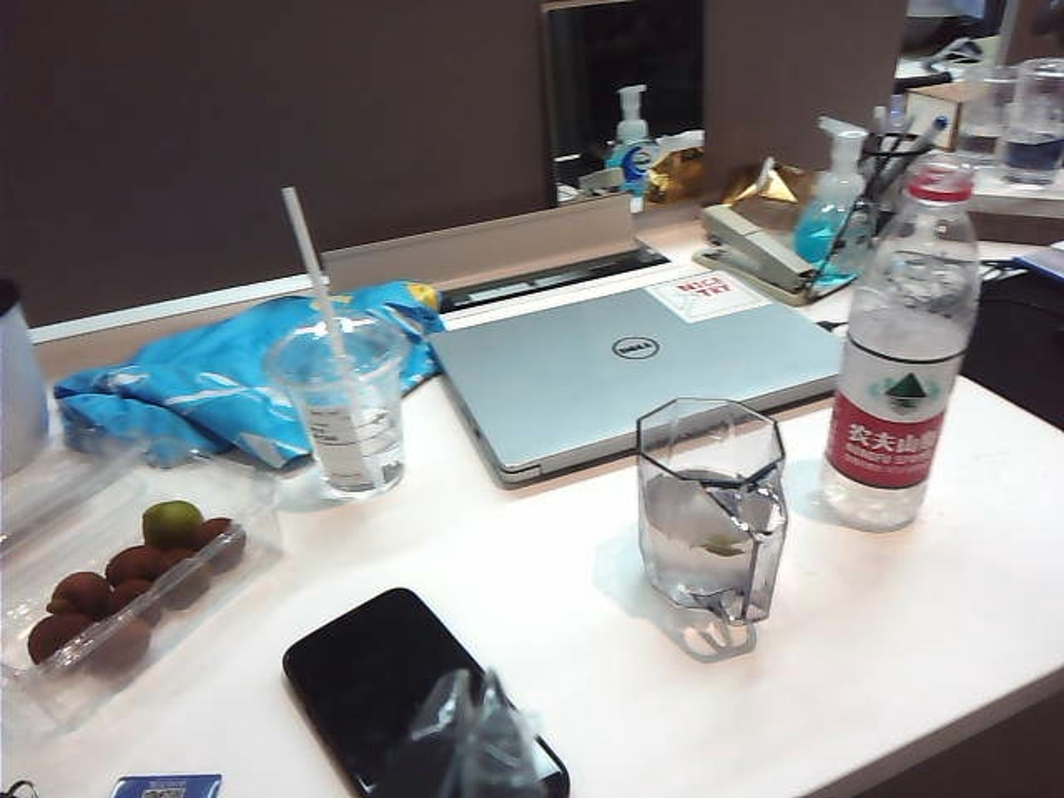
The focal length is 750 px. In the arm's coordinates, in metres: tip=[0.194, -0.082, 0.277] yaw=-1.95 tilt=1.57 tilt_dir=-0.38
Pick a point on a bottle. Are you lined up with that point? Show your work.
Bottle: pixel (906, 359)
Going straight down, the gripper lands: below the picture
Error right in the picture: about 0.196 m
Error up in the picture: about 0.315 m
Picture right, in the arm's axes = (cos(yaw), sin(yaw)) = (cos(-1.95), sin(-1.95)) = (-0.370, -0.929)
Picture up, in the arm's axes = (-sin(yaw), cos(yaw)) = (0.929, -0.370)
Move = error right * picture right + error up * picture up = 0.196 * (-0.370, -0.929) + 0.315 * (0.929, -0.370) = (0.220, -0.299) m
Goal = tip + move = (0.194, -0.082) + (0.220, -0.299) = (0.414, -0.381) m
Distance to move = sqrt(0.220^2 + (-0.299)^2) = 0.371 m
Lined up (within 0.02 m)? 0.371 >= 0.02, so no
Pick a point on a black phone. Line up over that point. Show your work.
Black phone: pixel (391, 672)
Going straight down, the gripper lands: below the picture
Error right in the picture: about -0.094 m
Error up in the picture: about 0.215 m
Picture right, in the arm's axes = (cos(yaw), sin(yaw)) = (cos(-1.95), sin(-1.95)) = (-0.370, -0.929)
Picture up, in the arm's axes = (-sin(yaw), cos(yaw)) = (0.929, -0.370)
Move = error right * picture right + error up * picture up = -0.094 * (-0.370, -0.929) + 0.215 * (0.929, -0.370) = (0.235, 0.008) m
Goal = tip + move = (0.194, -0.082) + (0.235, 0.008) = (0.429, -0.074) m
Distance to move = sqrt(0.235^2 + 0.008^2) = 0.235 m
Lined up before moving (within 0.02 m)? 0.235 >= 0.02, so no
